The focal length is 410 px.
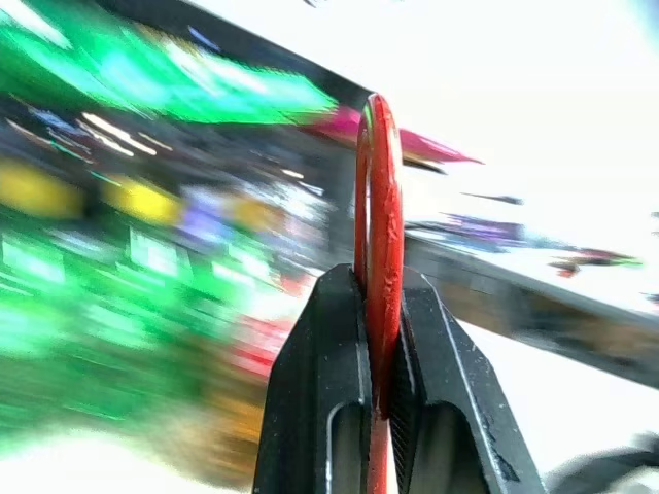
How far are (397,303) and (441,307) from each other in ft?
0.03

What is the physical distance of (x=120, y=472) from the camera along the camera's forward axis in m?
0.22

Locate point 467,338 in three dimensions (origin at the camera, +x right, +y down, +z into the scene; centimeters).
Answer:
(2.3, 1.5, 6.8)

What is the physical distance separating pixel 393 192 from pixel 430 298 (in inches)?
0.85

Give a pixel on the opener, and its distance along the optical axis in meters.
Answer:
[379, 226], 0.065 meters

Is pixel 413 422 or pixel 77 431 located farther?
pixel 77 431

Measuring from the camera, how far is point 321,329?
0.216 feet

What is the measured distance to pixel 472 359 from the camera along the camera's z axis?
65 mm

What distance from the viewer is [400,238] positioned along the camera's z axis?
0.07 meters

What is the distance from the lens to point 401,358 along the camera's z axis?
66 millimetres

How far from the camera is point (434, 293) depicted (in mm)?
75

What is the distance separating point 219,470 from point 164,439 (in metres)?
0.04

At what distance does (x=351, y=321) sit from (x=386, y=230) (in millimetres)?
16

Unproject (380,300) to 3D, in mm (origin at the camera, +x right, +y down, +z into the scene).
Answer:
(8, 8, 66)

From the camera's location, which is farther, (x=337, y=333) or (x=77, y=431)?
(x=77, y=431)

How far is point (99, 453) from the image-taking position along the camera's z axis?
23.0cm

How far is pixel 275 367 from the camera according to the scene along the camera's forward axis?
6.6 cm
